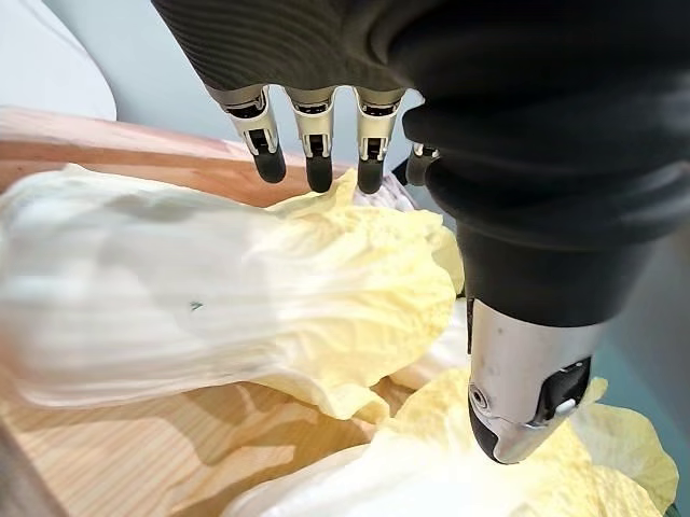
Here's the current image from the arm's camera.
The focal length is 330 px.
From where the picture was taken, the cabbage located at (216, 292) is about 13 cm away.
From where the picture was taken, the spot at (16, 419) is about 12 cm away.
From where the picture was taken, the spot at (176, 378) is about 13 cm away.
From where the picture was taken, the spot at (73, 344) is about 10 cm away.
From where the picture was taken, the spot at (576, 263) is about 6 cm away.
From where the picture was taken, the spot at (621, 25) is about 4 cm away.
